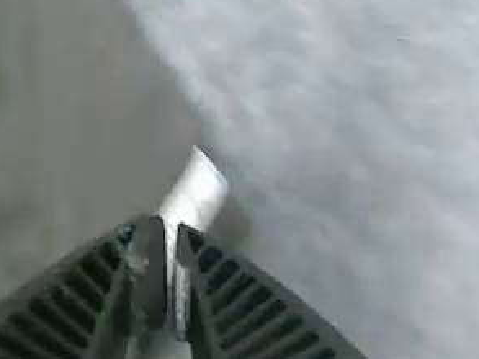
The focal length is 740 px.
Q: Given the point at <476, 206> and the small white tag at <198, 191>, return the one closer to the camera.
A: The small white tag at <198, 191> is the nearer one.
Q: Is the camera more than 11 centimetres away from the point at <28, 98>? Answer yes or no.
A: Yes
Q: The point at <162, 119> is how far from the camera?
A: Roughly 22.6 centimetres from the viewpoint.
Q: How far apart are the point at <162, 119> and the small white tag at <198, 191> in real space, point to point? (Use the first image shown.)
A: It's about 2.6 centimetres.
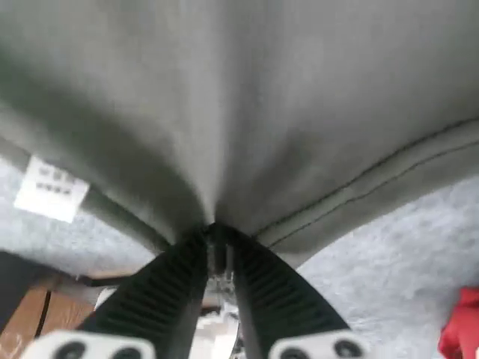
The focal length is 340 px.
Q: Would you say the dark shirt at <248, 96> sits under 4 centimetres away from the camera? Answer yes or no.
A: No
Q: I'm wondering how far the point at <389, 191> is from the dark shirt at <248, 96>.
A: Around 5.7 centimetres.
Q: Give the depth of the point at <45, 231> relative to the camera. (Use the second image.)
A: Its depth is about 19.1 centimetres.
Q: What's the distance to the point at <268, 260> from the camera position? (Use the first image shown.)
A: It's 24.6 centimetres away.
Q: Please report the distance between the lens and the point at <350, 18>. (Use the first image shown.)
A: About 25.2 centimetres from the camera.
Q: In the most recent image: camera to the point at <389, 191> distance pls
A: Somewhere near 11.4 centimetres.
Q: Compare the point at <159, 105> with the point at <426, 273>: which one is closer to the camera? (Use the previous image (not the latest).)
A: Going with the point at <159, 105>.
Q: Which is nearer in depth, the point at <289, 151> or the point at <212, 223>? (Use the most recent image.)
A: The point at <289, 151> is closest.
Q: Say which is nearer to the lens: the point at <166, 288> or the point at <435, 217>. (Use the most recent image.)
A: That would be the point at <166, 288>.
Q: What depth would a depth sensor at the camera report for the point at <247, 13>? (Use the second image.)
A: Approximately 8.6 centimetres.
